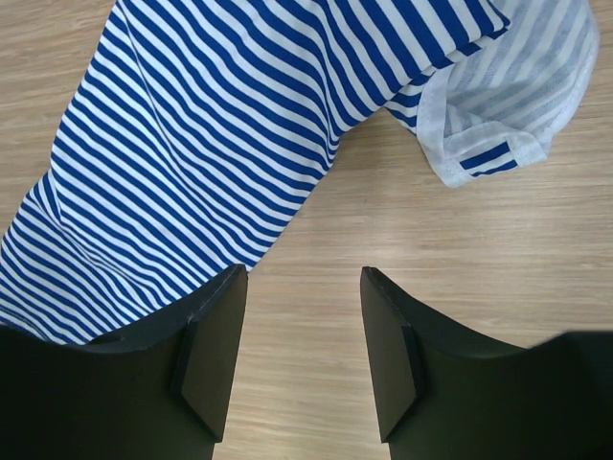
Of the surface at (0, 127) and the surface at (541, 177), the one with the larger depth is the surface at (0, 127).
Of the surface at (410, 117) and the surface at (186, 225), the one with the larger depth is the surface at (186, 225).
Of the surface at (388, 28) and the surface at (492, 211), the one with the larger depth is the surface at (492, 211).
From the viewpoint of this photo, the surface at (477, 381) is 49 millimetres away.
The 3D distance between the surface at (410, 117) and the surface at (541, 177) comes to 84 millimetres.
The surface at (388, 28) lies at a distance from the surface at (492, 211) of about 117 millimetres.
